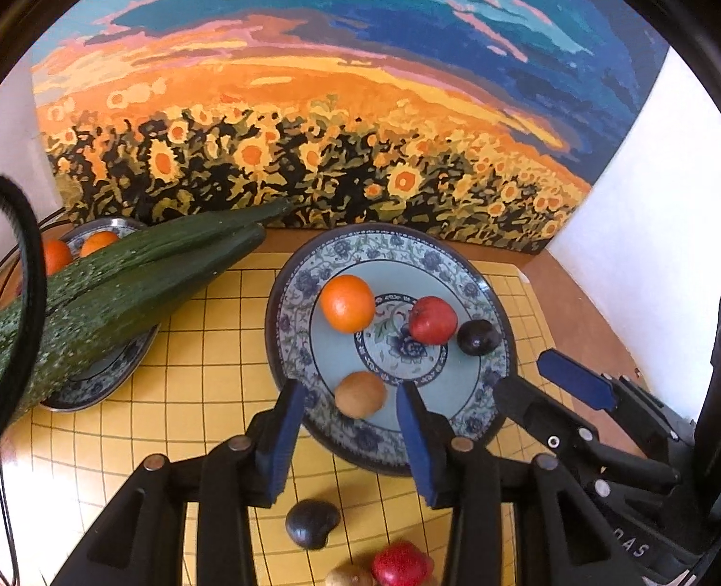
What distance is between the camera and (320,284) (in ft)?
0.63

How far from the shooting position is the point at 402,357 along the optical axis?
0.600ft

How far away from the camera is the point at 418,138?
178mm

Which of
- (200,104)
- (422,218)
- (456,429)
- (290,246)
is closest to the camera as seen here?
(200,104)

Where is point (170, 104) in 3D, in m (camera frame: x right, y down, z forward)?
(-0.109, -0.114, 0.118)

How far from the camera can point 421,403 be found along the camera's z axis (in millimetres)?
98

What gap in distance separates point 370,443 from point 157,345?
0.14m

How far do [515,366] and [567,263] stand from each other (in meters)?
0.24

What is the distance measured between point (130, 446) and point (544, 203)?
38.8cm

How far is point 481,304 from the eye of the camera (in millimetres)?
218

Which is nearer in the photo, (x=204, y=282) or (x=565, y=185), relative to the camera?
(x=204, y=282)

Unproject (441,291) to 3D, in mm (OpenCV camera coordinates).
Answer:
(63, -1, 221)

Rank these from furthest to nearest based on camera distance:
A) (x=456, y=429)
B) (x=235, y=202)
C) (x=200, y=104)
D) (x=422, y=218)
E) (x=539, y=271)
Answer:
(x=539, y=271)
(x=422, y=218)
(x=235, y=202)
(x=456, y=429)
(x=200, y=104)

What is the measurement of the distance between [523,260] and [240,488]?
0.34 m

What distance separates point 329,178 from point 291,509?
20.4 cm

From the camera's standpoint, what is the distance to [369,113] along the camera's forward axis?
15.8 cm

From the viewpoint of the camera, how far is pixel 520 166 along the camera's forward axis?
0.676ft

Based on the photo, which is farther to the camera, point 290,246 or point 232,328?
point 290,246

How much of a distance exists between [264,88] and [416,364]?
0.19 metres

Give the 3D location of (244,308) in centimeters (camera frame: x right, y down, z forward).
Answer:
(-7.4, 0.9, 17.5)

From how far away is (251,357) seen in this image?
16.1 centimetres

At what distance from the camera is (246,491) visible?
0.06m

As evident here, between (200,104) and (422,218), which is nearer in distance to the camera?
(200,104)
